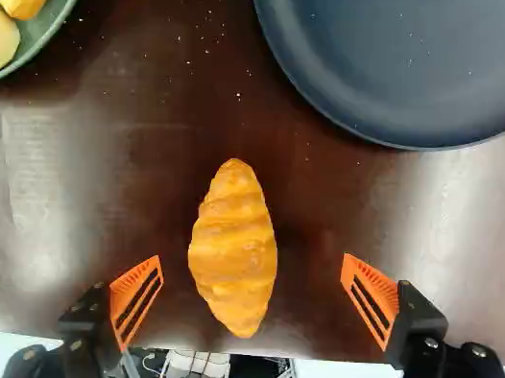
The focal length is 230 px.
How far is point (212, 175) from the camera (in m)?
0.189
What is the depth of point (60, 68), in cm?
17.4
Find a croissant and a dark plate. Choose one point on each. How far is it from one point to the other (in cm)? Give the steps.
Croissant: pixel (233, 248), depth ≈ 15.4 cm
Dark plate: pixel (400, 57), depth ≈ 16.2 cm
Offset in the image plane ≈ 18.2 cm
Depth offset = 16.2 - 15.4 = 0.8 cm
Total distance = √(offset in the image plane² + depth offset²) = √(18.2² + 0.8²) = 18.2 cm
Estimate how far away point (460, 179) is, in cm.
18.4
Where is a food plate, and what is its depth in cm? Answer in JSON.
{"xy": [43, 34], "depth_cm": 16.3}
